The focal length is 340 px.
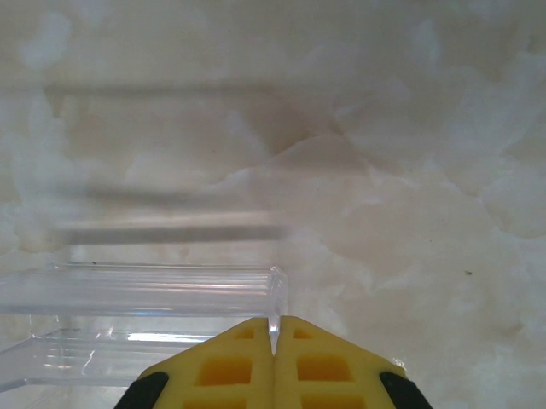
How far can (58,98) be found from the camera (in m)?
0.142

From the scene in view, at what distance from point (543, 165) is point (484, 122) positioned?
34 mm

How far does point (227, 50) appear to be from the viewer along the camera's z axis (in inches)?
5.47

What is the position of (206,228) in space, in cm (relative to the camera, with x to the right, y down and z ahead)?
(-3.0, 0.9, 15.2)

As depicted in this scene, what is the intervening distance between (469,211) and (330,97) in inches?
3.20

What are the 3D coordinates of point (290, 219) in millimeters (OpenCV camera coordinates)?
(8, 5, 151)

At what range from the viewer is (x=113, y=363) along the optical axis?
16.4 cm

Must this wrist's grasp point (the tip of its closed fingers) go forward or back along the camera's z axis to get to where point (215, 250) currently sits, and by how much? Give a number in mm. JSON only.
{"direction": "forward", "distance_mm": 60}

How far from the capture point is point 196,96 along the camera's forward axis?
14.2 centimetres

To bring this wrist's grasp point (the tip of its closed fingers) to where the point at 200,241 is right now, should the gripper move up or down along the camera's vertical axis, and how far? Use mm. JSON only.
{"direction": "up", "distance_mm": 20}

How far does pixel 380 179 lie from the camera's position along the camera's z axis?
5.83 inches

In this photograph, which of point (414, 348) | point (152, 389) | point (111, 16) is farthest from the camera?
point (414, 348)

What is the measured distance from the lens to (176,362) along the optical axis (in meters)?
0.067

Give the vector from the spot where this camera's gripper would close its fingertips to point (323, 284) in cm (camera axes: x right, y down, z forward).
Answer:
(2.3, 0.0, 6.3)

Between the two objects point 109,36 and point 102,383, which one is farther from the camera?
point 102,383

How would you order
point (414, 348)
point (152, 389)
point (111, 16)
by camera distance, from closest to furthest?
point (152, 389) → point (111, 16) → point (414, 348)

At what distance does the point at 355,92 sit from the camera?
0.142 metres

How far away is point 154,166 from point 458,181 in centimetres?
13.5

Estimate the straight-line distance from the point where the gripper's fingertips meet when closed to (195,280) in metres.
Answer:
0.072

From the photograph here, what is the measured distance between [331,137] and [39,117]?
126 millimetres

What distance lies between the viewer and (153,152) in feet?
0.479

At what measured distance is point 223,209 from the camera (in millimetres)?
150

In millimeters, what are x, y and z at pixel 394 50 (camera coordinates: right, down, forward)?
(51, -66, 139)

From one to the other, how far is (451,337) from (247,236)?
11.0 cm

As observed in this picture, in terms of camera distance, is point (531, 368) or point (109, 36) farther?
point (531, 368)

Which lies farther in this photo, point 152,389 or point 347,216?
point 347,216

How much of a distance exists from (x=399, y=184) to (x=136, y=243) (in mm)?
121
